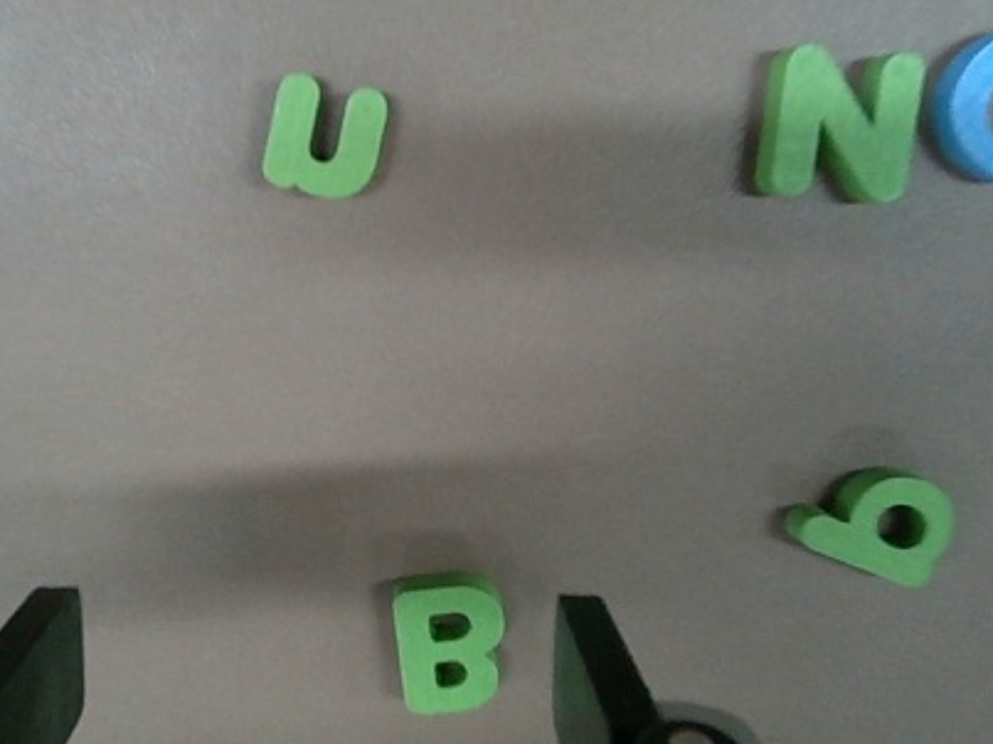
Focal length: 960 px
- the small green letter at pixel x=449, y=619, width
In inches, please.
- approx. 0.9 in
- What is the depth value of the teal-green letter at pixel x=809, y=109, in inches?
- approx. 7.9 in
